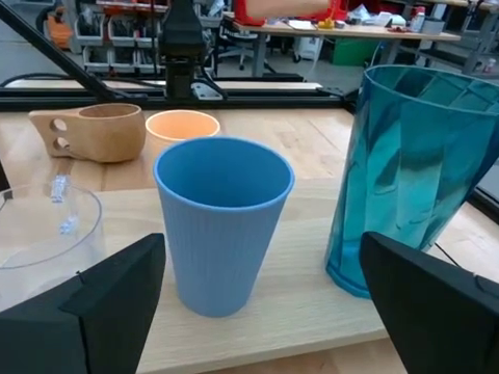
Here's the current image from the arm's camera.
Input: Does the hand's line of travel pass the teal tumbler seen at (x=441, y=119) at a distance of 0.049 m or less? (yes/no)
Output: No.
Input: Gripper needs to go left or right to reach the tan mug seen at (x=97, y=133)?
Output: left
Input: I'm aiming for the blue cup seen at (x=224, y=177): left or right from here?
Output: left
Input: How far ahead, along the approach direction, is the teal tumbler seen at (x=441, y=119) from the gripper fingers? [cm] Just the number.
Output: 7.2
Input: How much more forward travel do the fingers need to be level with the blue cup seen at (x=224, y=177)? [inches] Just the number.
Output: 5.2
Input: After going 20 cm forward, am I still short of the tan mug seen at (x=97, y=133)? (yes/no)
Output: Yes.
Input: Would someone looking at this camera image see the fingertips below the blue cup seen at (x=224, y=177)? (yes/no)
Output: Yes.
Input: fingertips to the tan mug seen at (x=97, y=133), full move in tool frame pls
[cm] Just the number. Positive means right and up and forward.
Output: (-18.6, -3.2, 34.3)
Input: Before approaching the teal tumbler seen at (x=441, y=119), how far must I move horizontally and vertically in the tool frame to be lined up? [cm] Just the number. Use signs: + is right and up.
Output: (9.5, 2.9)
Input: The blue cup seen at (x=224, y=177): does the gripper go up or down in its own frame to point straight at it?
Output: down
